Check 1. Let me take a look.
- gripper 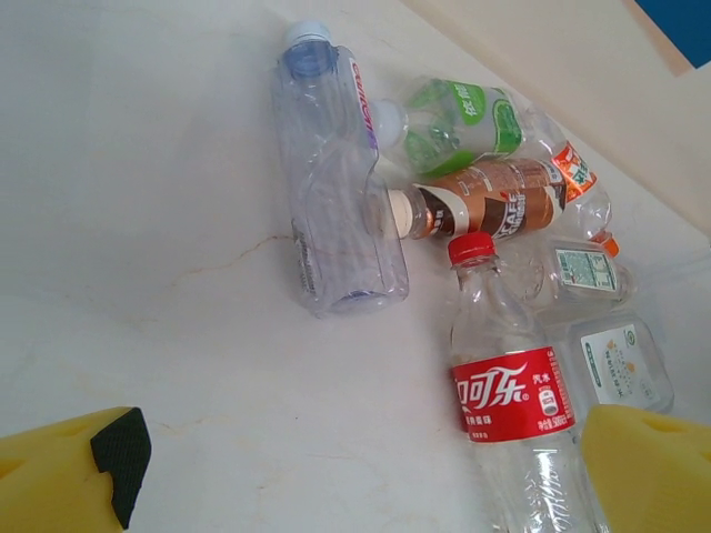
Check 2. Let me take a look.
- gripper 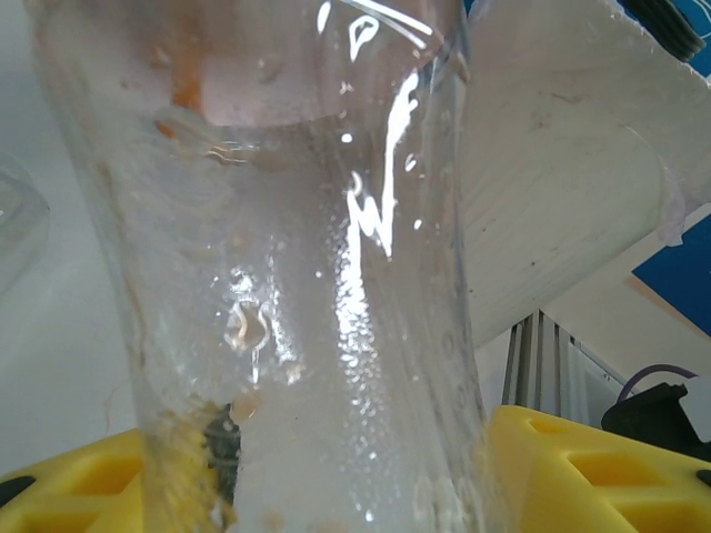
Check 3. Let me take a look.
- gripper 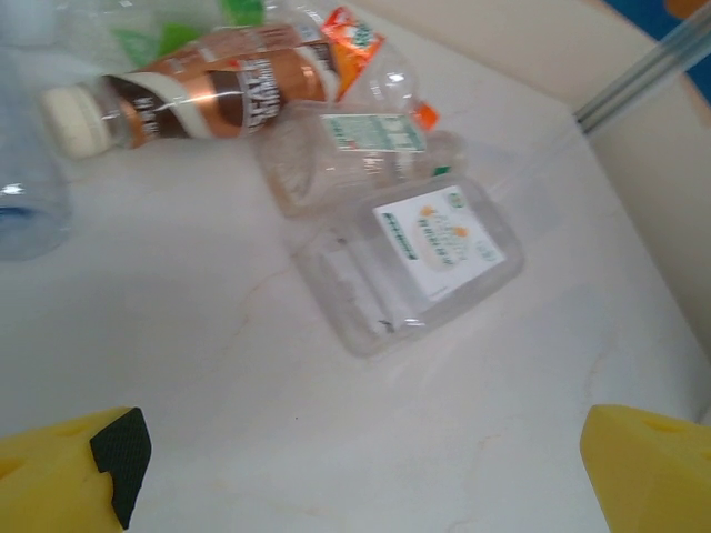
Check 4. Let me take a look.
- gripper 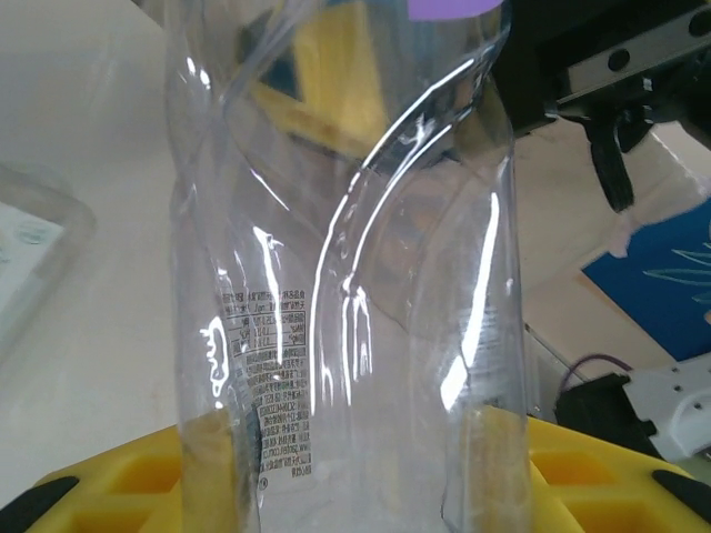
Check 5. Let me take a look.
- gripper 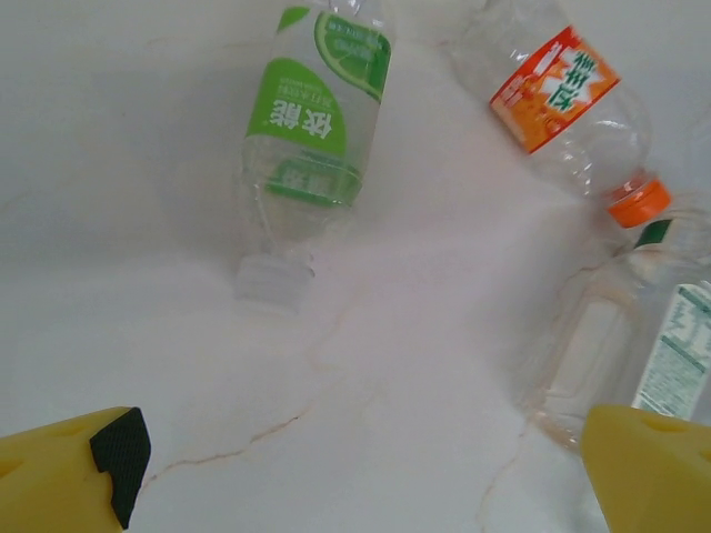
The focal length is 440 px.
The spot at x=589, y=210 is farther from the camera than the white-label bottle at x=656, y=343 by 8.0 cm.
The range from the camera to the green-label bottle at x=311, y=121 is 18.4 cm.
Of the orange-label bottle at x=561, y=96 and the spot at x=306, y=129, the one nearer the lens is the spot at x=306, y=129.
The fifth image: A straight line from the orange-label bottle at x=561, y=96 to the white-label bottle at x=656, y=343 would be 13.1 cm long.
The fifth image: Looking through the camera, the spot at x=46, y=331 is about 19.3 cm away.
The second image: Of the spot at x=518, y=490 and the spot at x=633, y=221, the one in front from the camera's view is the spot at x=518, y=490.
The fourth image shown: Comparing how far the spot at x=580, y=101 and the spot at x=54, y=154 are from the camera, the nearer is the spot at x=580, y=101.
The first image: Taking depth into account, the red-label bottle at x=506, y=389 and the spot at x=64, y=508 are 21.9 cm apart.
